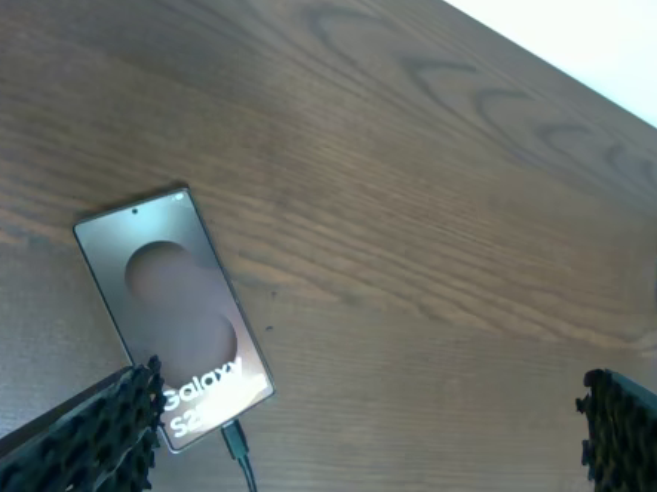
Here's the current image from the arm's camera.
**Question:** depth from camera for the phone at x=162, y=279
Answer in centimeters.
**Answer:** Somewhere near 32.4 cm.

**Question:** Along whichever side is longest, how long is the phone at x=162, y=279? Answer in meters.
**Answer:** About 0.161 m, I think.

